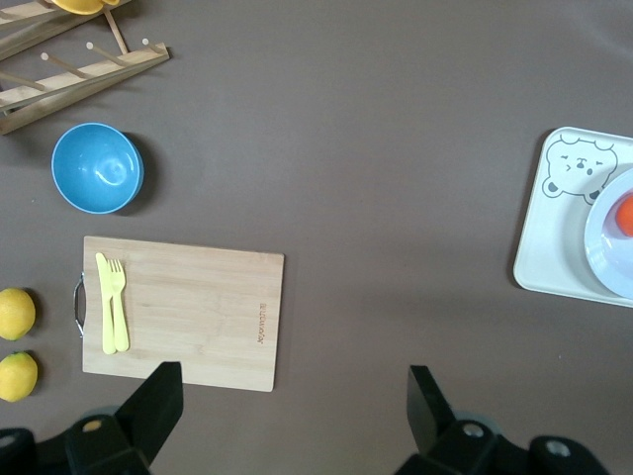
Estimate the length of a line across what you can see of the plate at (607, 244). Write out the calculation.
Physical size ≈ 16.8 cm
Edges: (608, 185), (608, 288)
Apparent size = 288 - 185 = 103 px
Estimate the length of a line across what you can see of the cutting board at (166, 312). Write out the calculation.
Physical size ≈ 32.3 cm
Edges: (86, 305), (278, 323)
Apparent size = √((278 - 86)² + (323 - 305)²) = 193 px
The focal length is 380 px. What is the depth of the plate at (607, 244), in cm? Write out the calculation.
Distance from the camera = focal length × physical size / apparent size = 380 × 16.8 / 103 = 62.0 cm
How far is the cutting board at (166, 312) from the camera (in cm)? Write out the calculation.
Distance from the camera = focal length × physical size / apparent size = 380 × 32.3 / 193 = 63.6 cm
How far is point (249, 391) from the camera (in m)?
0.66
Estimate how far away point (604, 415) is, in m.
0.66
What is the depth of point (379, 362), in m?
0.65
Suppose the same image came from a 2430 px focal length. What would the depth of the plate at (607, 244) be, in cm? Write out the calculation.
Distance from the camera = focal length × physical size / apparent size = 2430 × 16.8 / 103 = 396.3 cm
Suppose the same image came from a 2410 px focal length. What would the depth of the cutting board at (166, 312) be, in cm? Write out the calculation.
Distance from the camera = focal length × physical size / apparent size = 2410 × 32.3 / 193 = 403.3 cm
